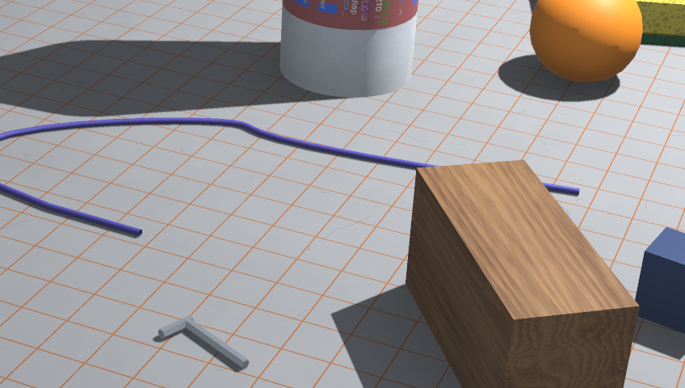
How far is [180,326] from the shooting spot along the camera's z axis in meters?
0.545

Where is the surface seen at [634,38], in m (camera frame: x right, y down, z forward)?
(0.163, -0.087, 0.758)

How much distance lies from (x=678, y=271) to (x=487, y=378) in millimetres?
110

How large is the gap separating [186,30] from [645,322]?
1.198ft

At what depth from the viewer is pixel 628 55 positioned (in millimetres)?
761

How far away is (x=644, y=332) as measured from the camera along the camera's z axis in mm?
566

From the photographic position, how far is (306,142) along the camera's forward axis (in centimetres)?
69.1

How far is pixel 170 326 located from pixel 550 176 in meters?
0.230

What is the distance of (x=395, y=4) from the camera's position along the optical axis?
28.77 inches

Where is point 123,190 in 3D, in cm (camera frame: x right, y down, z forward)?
(-10.4, -0.2, 64.4)

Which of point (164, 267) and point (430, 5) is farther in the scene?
point (430, 5)

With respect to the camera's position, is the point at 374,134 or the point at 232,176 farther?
the point at 374,134

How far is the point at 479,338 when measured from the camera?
50.2 cm

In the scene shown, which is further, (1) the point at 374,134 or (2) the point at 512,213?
(1) the point at 374,134

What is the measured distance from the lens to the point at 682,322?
56.5cm

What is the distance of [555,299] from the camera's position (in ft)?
1.574

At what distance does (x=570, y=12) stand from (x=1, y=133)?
0.313 metres

